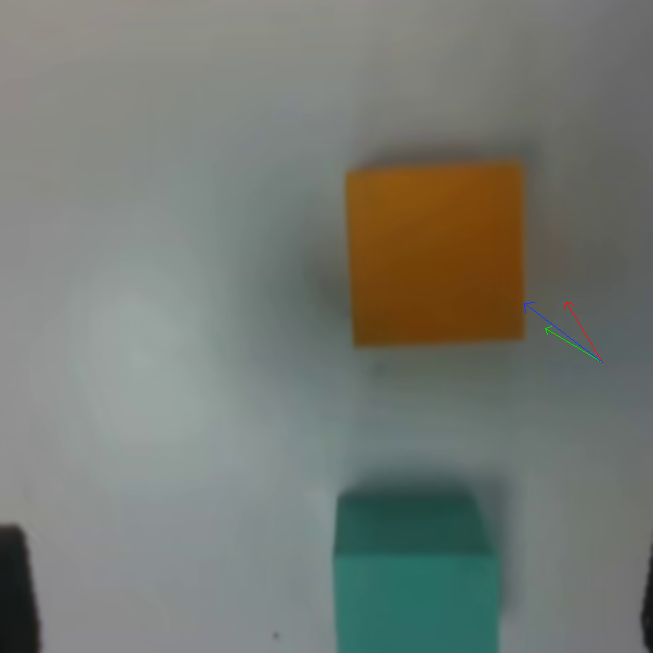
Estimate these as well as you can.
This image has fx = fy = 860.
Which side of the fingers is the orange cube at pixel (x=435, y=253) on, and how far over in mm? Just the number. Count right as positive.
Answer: +31
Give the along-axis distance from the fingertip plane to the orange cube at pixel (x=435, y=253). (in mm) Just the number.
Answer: 90
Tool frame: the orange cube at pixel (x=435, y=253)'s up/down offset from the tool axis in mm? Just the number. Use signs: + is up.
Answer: +16
